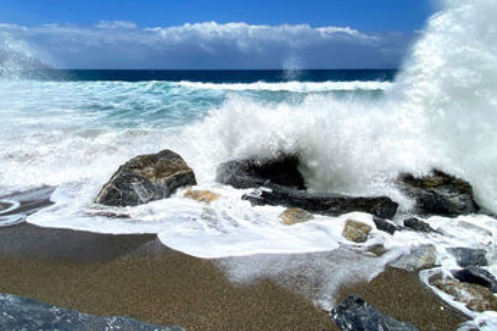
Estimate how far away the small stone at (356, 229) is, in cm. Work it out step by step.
Endpoints: (343, 228), (369, 235)
Physical size ≈ 28.2 cm
Size in pixels = sqrt((369 - 343)^2 + (235 - 228)^2) = 27 px
Focal length ≈ 410 px
Distance from the camera = focal length * physical size / size in pixels = 410 * 28.2 / 27 = 428.2 cm
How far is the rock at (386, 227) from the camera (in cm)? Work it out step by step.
Endpoints: (372, 219), (396, 229)
Physical size ≈ 28.4 cm
Size in pixels = sqrt((396 - 372)^2 + (229 - 219)^2) = 26 px
Distance from the camera = focal length * physical size / size in pixels = 410 * 28.4 / 26 = 447.8 cm
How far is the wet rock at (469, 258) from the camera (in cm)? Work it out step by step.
Endpoints: (449, 252), (485, 250)
Physical size ≈ 34.0 cm
Size in pixels = sqrt((485 - 449)^2 + (252 - 250)^2) = 36 px
Distance from the camera = focal length * physical size / size in pixels = 410 * 34.0 / 36 = 387.2 cm
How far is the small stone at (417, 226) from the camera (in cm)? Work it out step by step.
Endpoints: (403, 221), (435, 230)
Physical size ≈ 38.1 cm
Size in pixels = sqrt((435 - 403)^2 + (230 - 221)^2) = 33 px
Distance from the camera = focal length * physical size / size in pixels = 410 * 38.1 / 33 = 473.4 cm
